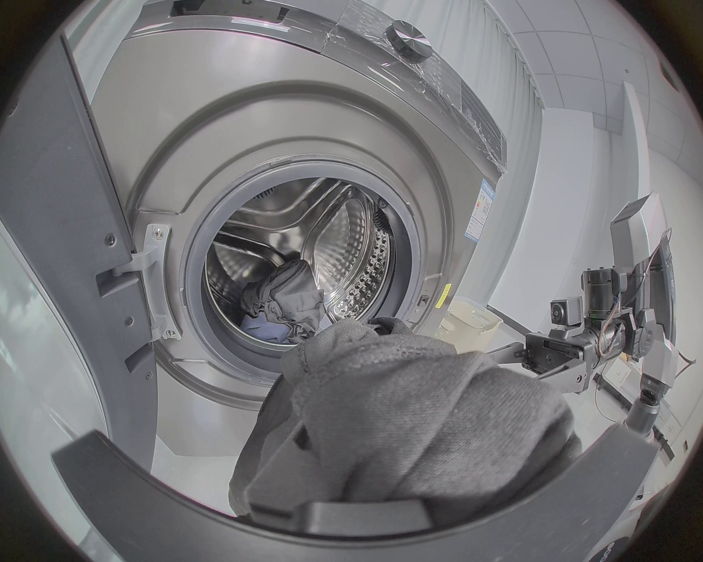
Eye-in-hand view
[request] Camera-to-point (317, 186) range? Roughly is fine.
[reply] 447 millimeters.
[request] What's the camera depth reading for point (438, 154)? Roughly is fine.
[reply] 207 millimeters.
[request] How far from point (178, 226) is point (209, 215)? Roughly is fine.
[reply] 32 millimeters.
